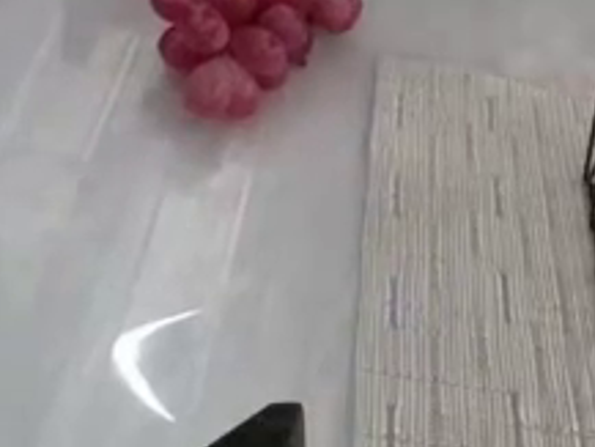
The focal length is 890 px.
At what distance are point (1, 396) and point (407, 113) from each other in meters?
0.207

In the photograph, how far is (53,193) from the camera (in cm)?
31.8

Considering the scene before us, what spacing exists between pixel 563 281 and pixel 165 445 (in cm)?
16.1

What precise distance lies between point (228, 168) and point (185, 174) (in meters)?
0.017

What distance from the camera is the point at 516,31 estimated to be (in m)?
0.457

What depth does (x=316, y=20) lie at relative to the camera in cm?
39.4

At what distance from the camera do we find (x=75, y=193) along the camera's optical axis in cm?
32.0

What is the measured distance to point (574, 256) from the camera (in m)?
0.337

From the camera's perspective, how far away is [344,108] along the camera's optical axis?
383 millimetres

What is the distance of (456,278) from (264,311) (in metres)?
0.073

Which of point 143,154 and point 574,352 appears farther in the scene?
point 143,154

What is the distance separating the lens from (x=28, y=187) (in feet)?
1.046

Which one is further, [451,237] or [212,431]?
[451,237]

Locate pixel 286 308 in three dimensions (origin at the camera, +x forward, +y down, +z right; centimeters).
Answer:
(29.6, 2.8, -0.3)

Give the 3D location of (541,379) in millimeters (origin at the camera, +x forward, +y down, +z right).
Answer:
(289, 53, 83)

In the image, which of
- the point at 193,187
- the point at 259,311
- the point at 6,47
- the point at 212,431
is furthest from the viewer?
the point at 6,47

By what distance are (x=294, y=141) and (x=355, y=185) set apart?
0.105ft

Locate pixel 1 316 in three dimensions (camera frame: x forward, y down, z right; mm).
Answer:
(278, 28, -87)

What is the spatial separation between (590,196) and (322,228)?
0.119 metres

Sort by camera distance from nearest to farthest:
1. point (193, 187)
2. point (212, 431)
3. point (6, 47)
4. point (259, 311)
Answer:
1. point (212, 431)
2. point (259, 311)
3. point (193, 187)
4. point (6, 47)

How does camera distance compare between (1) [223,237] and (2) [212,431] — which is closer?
(2) [212,431]

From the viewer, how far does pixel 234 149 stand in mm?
351

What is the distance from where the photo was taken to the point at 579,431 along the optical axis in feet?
0.902
